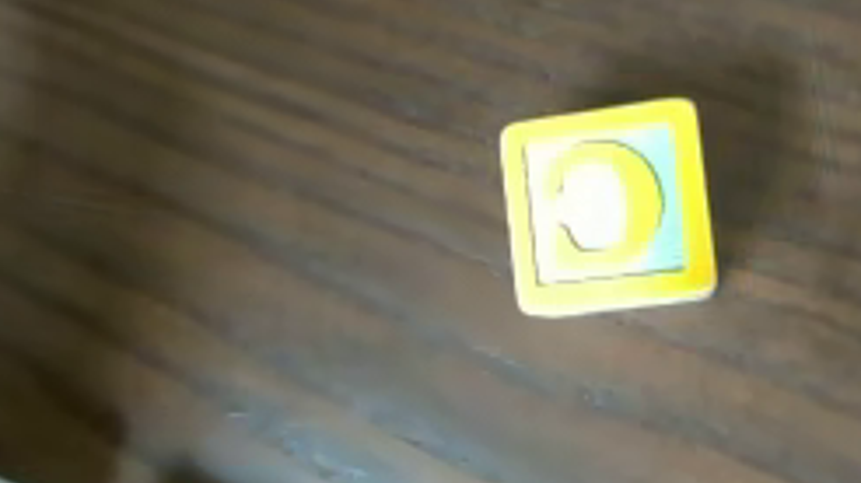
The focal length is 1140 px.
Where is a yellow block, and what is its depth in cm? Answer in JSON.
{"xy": [607, 211], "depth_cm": 17.2}
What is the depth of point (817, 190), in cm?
19.1
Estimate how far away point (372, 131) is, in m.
0.213
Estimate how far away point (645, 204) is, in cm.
17.0
